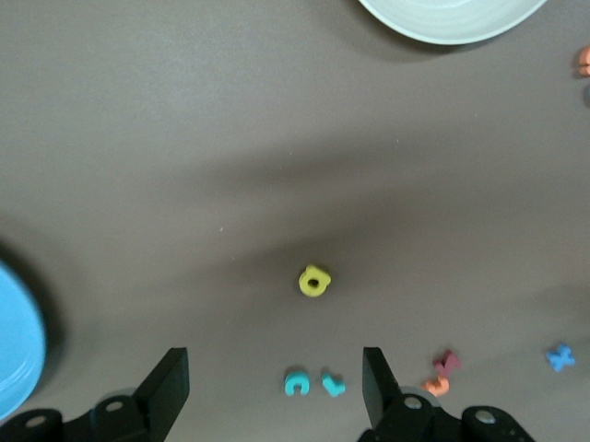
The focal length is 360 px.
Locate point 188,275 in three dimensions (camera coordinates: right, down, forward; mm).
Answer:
(-97, 45, 316)

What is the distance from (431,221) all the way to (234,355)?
0.23m

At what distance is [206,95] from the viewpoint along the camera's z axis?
274 millimetres

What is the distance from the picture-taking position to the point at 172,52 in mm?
263

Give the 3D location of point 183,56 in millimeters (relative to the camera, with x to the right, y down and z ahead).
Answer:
(-85, -126, 264)

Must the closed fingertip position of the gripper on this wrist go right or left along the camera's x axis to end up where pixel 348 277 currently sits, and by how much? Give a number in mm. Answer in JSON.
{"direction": "right", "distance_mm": 58}

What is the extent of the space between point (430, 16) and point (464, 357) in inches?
13.09

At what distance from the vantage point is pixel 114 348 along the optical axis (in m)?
0.33

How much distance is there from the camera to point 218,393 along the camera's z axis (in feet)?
1.18

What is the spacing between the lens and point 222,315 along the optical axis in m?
0.33

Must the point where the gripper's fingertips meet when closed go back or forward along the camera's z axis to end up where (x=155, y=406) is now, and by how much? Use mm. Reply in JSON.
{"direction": "back", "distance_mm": 46}

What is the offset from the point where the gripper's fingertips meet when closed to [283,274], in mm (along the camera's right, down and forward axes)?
(-3, -17, 163)

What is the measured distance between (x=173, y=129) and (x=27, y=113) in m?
0.11

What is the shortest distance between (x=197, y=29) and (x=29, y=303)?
0.25 meters

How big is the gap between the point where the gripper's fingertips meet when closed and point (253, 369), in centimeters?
21.0

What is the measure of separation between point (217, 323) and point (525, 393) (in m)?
0.36

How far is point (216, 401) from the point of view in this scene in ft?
1.18

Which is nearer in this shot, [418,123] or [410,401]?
[410,401]

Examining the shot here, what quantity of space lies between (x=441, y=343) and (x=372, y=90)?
26.5 cm

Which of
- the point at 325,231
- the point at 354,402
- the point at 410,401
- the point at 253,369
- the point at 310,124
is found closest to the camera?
the point at 410,401

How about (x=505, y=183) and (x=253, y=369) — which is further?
(x=253, y=369)

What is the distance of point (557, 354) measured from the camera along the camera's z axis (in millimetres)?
394

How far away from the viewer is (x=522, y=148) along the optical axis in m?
0.32

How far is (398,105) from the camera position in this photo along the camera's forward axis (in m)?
0.29

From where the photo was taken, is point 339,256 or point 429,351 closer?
point 339,256

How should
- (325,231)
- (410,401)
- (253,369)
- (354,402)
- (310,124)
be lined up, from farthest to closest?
(354,402) → (253,369) → (325,231) → (310,124) → (410,401)

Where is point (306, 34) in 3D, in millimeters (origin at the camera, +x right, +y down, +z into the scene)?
(7, -145, 270)
